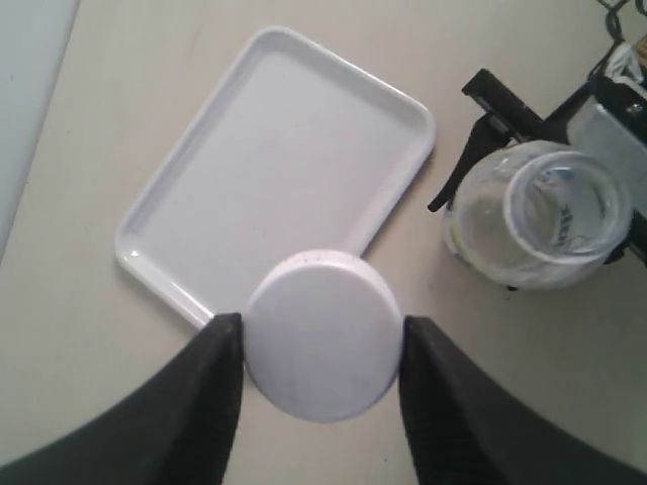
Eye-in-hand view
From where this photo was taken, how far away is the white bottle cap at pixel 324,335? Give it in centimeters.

approximately 10.9 cm

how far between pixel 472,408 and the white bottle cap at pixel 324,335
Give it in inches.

approximately 1.5 in

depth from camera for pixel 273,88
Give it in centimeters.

approximately 43.9 cm

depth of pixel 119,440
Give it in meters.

approximately 0.069 m

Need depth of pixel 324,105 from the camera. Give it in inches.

approximately 16.8 in

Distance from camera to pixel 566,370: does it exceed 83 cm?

nope

